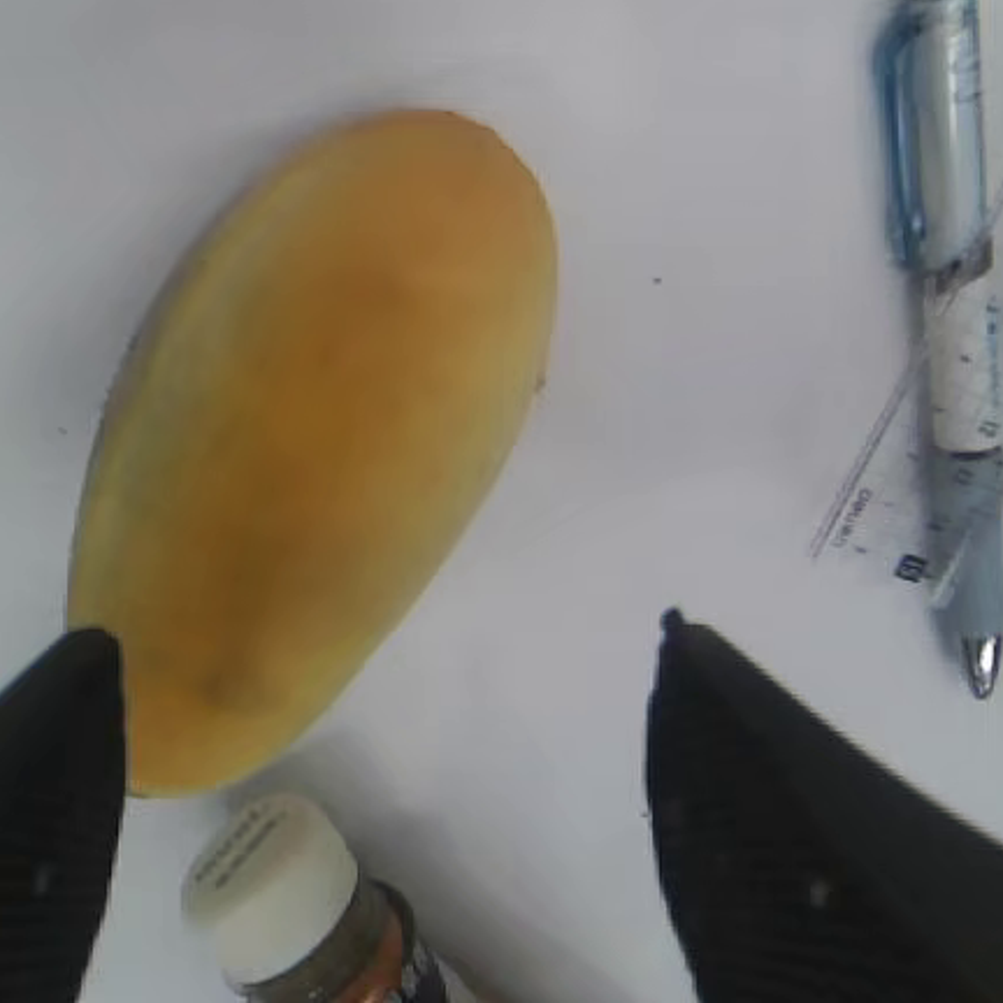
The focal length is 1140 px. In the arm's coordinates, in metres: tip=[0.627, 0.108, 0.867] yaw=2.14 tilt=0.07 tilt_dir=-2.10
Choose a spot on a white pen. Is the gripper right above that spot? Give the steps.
White pen: at (929, 49)
Where the gripper would land: (394, 534)
Error right in the image ≈ 0.089 m
Error up in the image ≈ 0.067 m
Image right, in the arm's axes = (cos(yaw), sin(yaw)) = (cos(2.14), sin(2.14)) = (-0.539, 0.842)
Image up, in the arm's axes = (-sin(yaw), cos(yaw)) = (-0.842, -0.539)
Move = error right · image right + error up · image up = 0.089 · (-0.539, 0.842) + 0.067 · (-0.842, -0.539) = (-0.104, 0.039) m
Target = tip + move = (0.627, 0.108) + (-0.104, 0.039) = (0.523, 0.147) m
Length of the move = √((-0.104)² + 0.039²) = 0.111 m
Lined up (within 0.02 m)? 0.111 ≥ 0.02, so no
